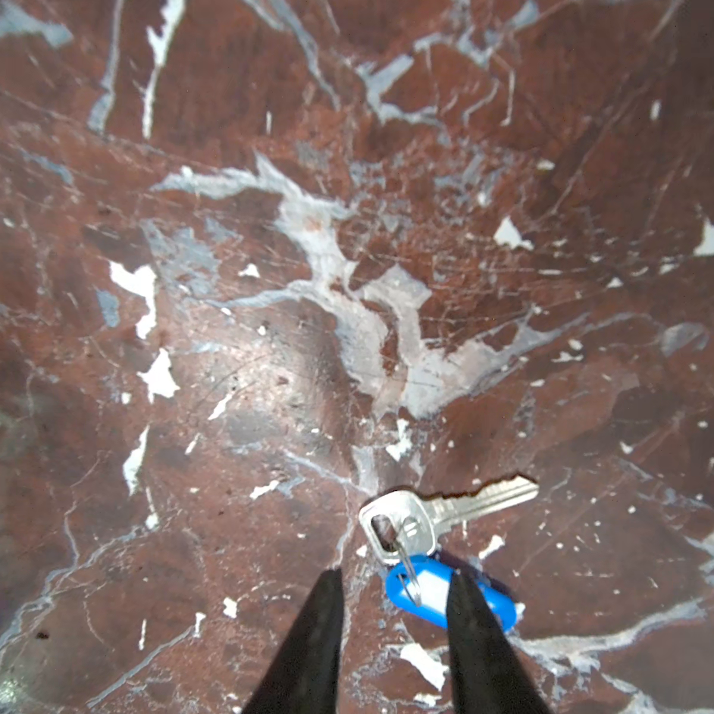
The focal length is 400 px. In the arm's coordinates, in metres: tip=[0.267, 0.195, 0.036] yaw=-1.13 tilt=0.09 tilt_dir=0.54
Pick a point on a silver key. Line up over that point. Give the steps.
Silver key: pixel (423, 519)
Where the gripper would land: (386, 500)
Gap right in the image ≈ 0.010 m
Gap up in the image ≈ -0.006 m
Image right, in the arm's axes = (cos(yaw), sin(yaw)) = (cos(-1.13), sin(-1.13)) = (0.427, -0.904)
Image up, in the arm's axes = (-sin(yaw), cos(yaw)) = (0.904, 0.427)
Move = gap right × image right + gap up × image up = 0.010 × (0.427, -0.904) + (-0.006) × (0.904, 0.427) = (-0.001, -0.012) m
Goal = tip + move = (0.267, 0.195) + (-0.001, -0.012) = (0.266, 0.183) m
Distance to move = √((-0.001)² + (-0.012)²) = 0.012 m
Lined up already (within 0.02 m)? 0.012 < 0.02, so yes
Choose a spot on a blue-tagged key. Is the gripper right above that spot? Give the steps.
Blue-tagged key: pixel (419, 591)
Where the gripper would land: (386, 500)
Gap right in the image ≈ 0.010 m
Gap up in the image ≈ -0.032 m
Image right, in the arm's axes = (cos(yaw), sin(yaw)) = (cos(-1.13), sin(-1.13)) = (0.427, -0.904)
Image up, in the arm's axes = (-sin(yaw), cos(yaw)) = (0.904, 0.427)
Move = gap right × image right + gap up × image up = 0.010 × (0.427, -0.904) + (-0.032) × (0.904, 0.427) = (-0.025, -0.023) m
Goal = tip + move = (0.267, 0.195) + (-0.025, -0.023) = (0.242, 0.172) m
Distance to move = √((-0.025)² + (-0.023)²) = 0.034 m
Lined up (within 0.02 m)? 0.034 ≥ 0.02, so no
